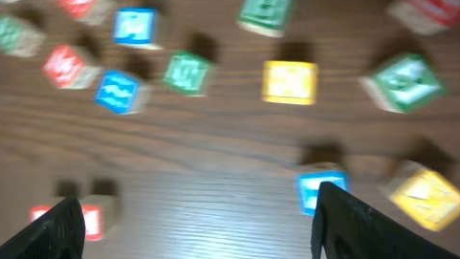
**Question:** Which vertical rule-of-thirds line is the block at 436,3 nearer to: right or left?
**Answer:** Right

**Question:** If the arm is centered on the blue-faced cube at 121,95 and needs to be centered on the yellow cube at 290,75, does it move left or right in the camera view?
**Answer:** Right

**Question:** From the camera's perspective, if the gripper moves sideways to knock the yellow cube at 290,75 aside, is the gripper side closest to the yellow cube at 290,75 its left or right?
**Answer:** Right

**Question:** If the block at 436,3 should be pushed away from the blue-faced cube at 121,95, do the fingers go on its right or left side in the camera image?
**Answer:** Left

